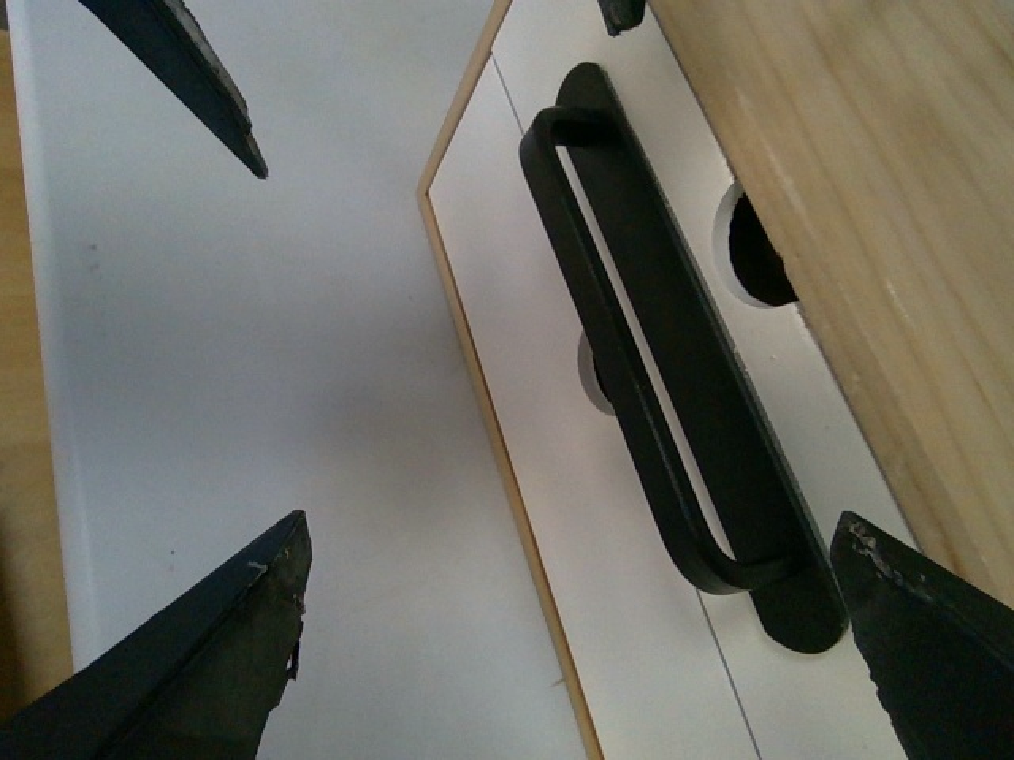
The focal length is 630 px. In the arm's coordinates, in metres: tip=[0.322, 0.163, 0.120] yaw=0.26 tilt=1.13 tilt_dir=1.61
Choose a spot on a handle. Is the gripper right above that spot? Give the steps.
Handle: pixel (682, 364)
Where the gripper would land: (308, 679)
Offset right in the picture ~ 0.073 m
Offset up in the picture ~ 0.080 m
Picture right, in the arm's axes = (cos(yaw), sin(yaw)) = (cos(0.26), sin(0.26)) = (0.966, 0.257)
Picture up, in the arm's axes = (-sin(yaw), cos(yaw)) = (-0.257, 0.966)
Move = offset right * picture right + offset up * picture up = 0.073 * (0.966, 0.257) + 0.080 * (-0.257, 0.966) = (0.050, 0.096) m
New position = tip + move = (0.322, 0.163) + (0.050, 0.096) = (0.372, 0.259) m
Distance to move = sqrt(0.050**2 + 0.096**2) = 0.108 m
Lined up (within 0.02 m)? 0.108 >= 0.02, so no
